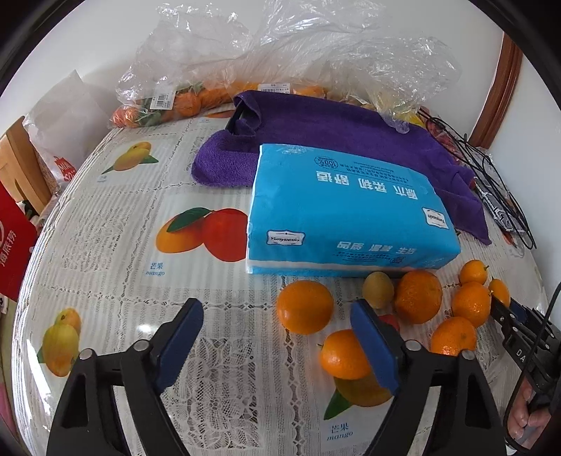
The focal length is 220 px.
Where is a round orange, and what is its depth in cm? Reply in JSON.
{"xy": [304, 306], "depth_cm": 11.7}
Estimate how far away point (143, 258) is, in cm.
14.9
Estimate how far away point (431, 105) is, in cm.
37.6
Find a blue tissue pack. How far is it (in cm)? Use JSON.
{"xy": [347, 210], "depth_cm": 11.5}
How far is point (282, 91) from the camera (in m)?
0.294
